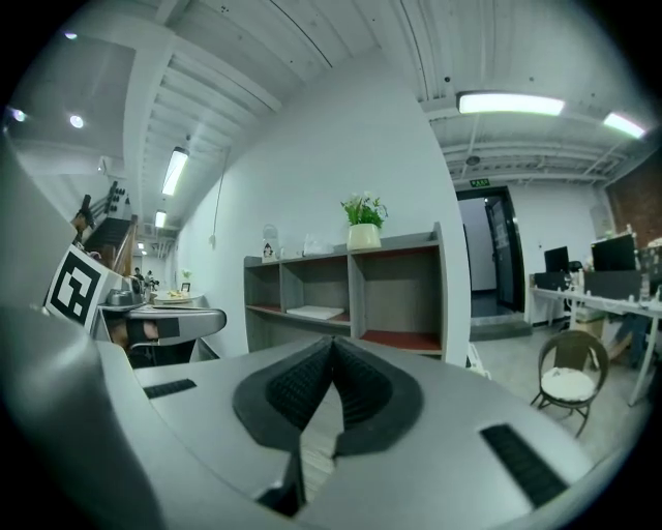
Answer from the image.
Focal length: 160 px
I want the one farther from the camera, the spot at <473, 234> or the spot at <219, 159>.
spot at <473, 234>

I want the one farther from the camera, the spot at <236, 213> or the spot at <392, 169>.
spot at <236, 213>

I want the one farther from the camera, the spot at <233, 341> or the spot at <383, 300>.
spot at <233, 341>

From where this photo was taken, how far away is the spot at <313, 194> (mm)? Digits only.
719

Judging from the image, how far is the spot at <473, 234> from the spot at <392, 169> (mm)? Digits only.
3415

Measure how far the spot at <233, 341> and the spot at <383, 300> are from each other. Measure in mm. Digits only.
1240

